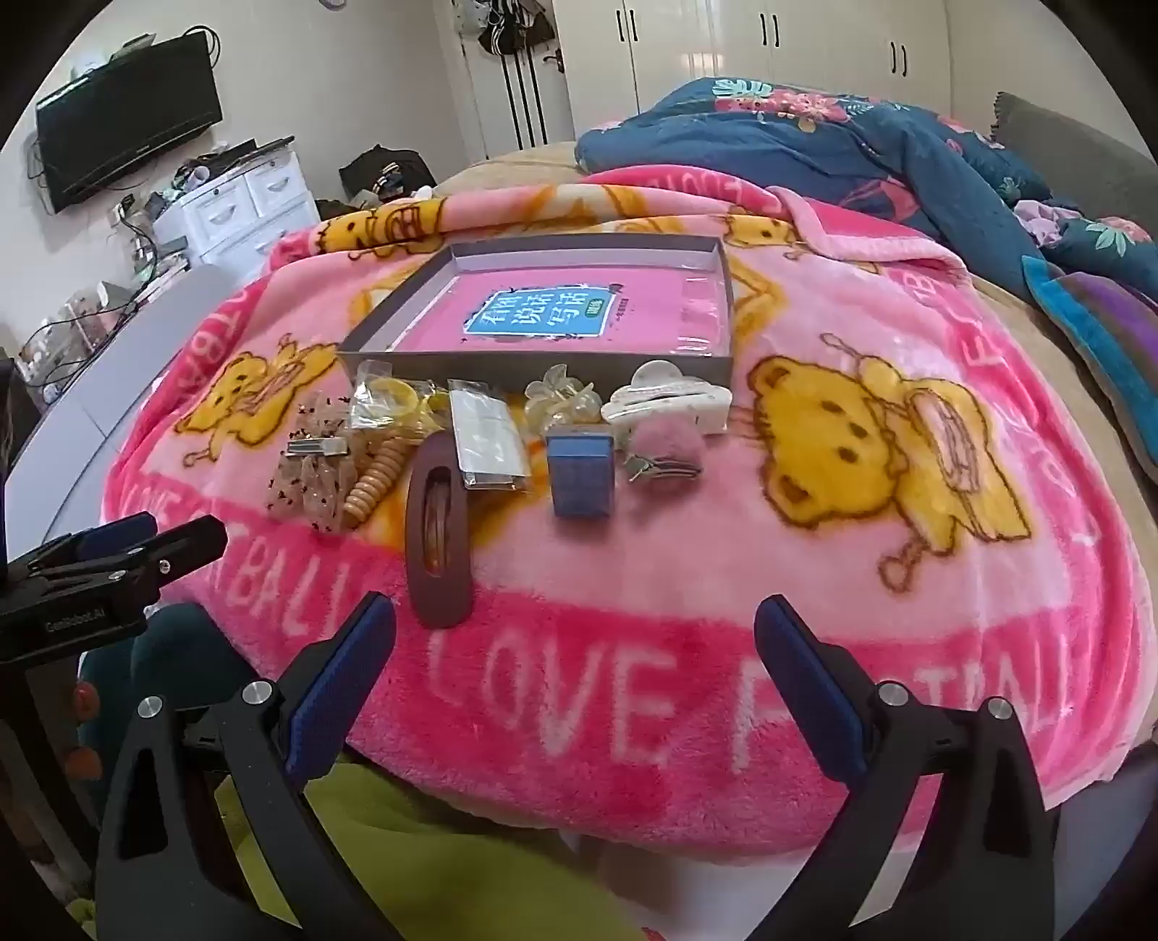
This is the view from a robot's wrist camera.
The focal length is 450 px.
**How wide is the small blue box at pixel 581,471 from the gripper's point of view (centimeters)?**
It's about 3.1 cm across.

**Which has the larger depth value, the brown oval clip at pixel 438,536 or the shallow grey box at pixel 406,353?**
The shallow grey box is the more distant one.

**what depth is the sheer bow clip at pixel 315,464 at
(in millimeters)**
That's 237 mm.

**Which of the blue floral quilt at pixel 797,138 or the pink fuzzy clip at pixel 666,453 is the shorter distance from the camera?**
The pink fuzzy clip is closer.

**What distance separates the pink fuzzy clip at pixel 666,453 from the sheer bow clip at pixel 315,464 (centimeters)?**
It's about 20.3 cm.

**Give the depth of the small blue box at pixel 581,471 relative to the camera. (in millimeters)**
The small blue box at pixel 581,471 sits about 208 mm away.

